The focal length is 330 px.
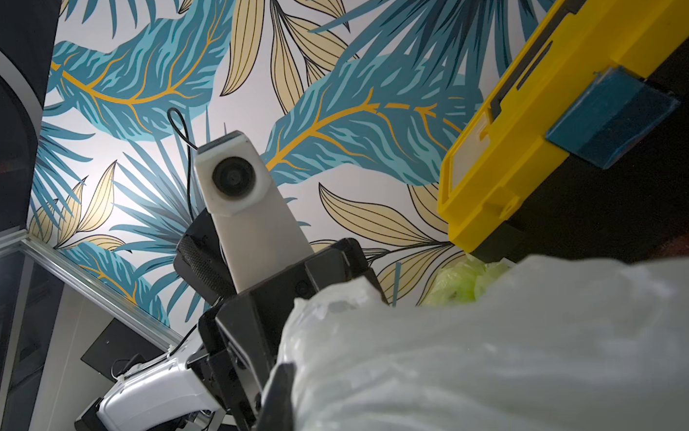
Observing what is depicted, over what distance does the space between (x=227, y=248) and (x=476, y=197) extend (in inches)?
11.40

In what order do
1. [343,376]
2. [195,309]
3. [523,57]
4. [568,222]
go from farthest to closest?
[195,309] → [523,57] → [568,222] → [343,376]

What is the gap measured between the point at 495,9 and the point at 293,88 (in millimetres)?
328

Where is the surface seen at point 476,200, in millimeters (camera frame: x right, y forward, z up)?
(139, 376, 17)

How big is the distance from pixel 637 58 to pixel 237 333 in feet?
1.09

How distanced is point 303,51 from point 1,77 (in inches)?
73.04

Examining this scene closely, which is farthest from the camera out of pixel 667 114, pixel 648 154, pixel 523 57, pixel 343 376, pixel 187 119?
pixel 187 119

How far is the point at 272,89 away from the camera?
563mm

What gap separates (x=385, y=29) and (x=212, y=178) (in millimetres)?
468

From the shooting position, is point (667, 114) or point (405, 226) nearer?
point (667, 114)

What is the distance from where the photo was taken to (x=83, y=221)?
0.69m

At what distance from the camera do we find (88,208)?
0.68m

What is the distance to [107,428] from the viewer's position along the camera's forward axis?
1.143ft

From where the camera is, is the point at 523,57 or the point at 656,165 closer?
the point at 656,165

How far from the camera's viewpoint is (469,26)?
0.51 m

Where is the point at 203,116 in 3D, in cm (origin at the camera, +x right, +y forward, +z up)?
(-27.3, 58.9, 17.8)

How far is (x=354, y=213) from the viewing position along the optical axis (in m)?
0.62

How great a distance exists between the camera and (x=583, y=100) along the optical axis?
0.29 metres

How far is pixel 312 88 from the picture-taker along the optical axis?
1.830 feet

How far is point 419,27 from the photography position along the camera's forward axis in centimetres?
51.8

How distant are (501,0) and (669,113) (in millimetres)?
312

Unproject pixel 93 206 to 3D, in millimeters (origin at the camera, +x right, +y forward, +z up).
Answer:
(-571, 677, 19)

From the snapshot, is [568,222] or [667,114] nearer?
[667,114]
